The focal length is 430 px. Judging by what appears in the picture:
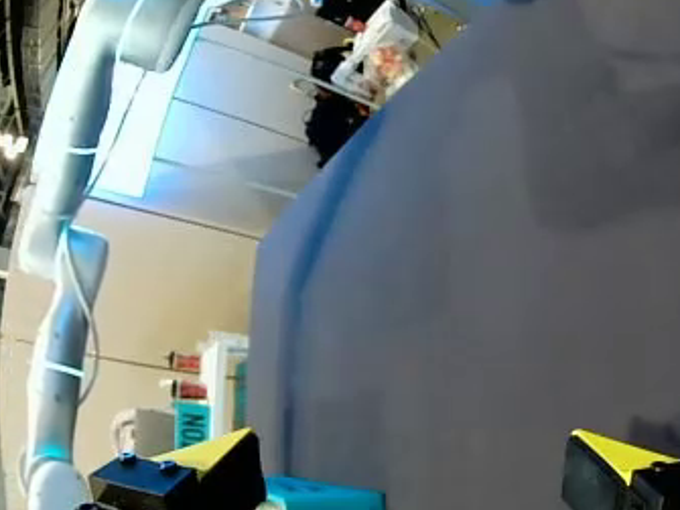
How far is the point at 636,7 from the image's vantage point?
308 millimetres

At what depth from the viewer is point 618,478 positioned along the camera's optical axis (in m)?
0.068

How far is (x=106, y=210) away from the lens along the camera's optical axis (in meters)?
2.121

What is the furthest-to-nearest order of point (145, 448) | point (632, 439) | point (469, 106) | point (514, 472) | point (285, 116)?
point (285, 116), point (145, 448), point (469, 106), point (514, 472), point (632, 439)

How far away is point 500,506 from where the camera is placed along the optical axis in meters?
0.339

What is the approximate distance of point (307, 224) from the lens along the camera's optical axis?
3.102 ft

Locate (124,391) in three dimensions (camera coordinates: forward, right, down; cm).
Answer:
(206.1, -120.6, 70.9)

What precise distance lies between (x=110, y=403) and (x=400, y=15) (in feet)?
9.055

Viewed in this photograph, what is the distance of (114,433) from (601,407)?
2.080 metres

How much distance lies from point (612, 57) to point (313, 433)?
0.716 m

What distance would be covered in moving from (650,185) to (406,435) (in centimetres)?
39.3

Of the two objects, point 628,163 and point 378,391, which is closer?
point 628,163

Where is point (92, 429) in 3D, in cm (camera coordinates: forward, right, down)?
(193.4, -140.2, 90.8)

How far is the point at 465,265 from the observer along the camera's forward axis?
0.468 meters

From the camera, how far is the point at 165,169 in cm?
231.2

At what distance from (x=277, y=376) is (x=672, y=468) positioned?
92.6 cm

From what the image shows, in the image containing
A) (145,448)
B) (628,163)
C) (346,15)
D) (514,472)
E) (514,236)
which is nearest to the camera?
(628,163)

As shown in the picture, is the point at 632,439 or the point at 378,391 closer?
the point at 632,439

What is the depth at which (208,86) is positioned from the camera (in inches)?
102.58

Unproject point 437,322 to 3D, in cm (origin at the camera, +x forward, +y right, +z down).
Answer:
(49.1, 11.4, 7.9)

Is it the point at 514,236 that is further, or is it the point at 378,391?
the point at 378,391

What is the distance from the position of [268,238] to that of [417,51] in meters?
1.806

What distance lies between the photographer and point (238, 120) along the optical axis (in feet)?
8.785
